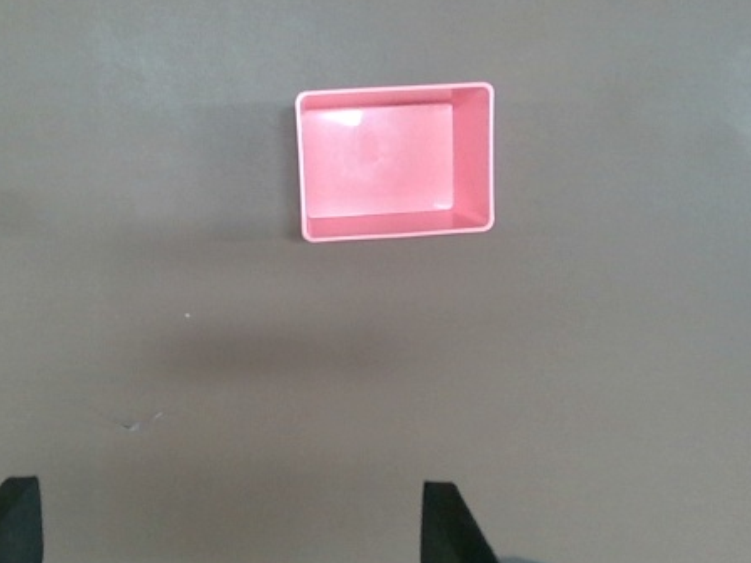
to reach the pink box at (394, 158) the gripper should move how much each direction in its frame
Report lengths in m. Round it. Right: 0.11 m, then up: 0.10 m, then forward: 0.40 m.
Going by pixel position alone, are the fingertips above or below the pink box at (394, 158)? Below.
